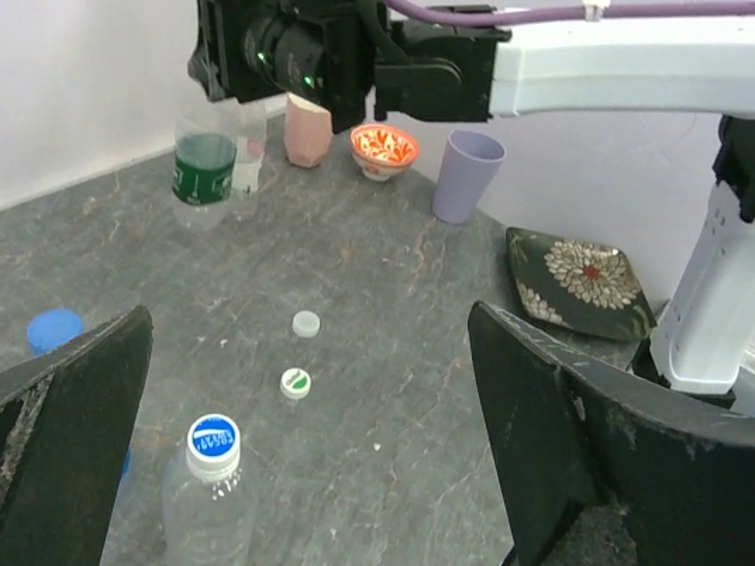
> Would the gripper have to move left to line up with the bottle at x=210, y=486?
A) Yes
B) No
A) Yes
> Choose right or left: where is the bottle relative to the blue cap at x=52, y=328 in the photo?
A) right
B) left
A) right
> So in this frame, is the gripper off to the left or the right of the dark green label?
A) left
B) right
B) right
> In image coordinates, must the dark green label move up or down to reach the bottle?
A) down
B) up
A) down
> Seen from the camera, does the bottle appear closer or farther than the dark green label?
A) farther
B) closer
B) closer
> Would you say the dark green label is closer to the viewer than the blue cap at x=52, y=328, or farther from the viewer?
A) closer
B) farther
B) farther
